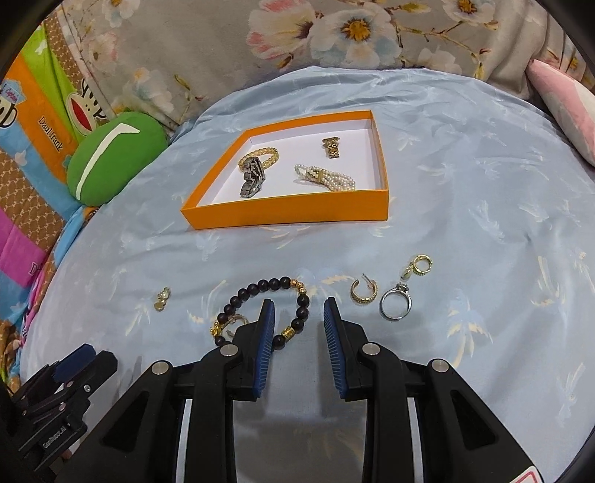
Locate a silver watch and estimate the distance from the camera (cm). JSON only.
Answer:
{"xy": [253, 182], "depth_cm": 25.5}

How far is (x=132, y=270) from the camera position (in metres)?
0.231

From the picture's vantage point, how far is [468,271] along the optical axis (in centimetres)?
13.0

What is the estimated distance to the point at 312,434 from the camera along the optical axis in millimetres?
95

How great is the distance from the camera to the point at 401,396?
5.4cm

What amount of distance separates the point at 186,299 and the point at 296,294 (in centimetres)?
9.8

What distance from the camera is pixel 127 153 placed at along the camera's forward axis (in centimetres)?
47.3

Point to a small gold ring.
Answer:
(233,318)

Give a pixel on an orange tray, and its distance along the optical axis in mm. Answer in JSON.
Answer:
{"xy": [290, 213], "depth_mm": 196}

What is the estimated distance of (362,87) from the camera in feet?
1.224

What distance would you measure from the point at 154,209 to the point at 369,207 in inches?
13.01

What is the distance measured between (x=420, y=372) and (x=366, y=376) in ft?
0.077

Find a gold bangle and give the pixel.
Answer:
(260, 156)

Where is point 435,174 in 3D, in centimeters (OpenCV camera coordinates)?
(14.0, -7.7, 19.9)

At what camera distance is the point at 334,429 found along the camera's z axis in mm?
94

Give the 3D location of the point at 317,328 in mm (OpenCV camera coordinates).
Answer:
(11, 49, 138)

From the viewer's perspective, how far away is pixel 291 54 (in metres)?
0.412

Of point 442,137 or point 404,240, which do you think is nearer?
point 404,240

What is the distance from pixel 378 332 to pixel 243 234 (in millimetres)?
148

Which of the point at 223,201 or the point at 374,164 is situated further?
the point at 223,201

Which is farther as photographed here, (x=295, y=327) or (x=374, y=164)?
(x=374, y=164)

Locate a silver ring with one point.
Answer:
(396, 304)

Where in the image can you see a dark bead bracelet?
[268,297]
